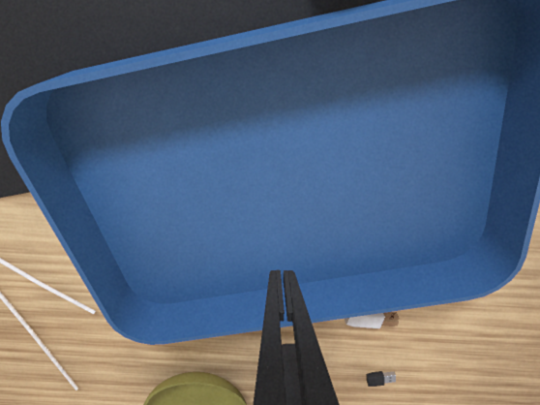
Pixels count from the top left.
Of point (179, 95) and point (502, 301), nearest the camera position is point (179, 95).
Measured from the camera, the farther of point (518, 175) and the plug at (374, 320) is the plug at (374, 320).
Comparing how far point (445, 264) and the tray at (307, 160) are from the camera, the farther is point (445, 264).
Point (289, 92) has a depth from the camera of 0.21 meters.
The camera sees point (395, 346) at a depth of 0.35 meters.
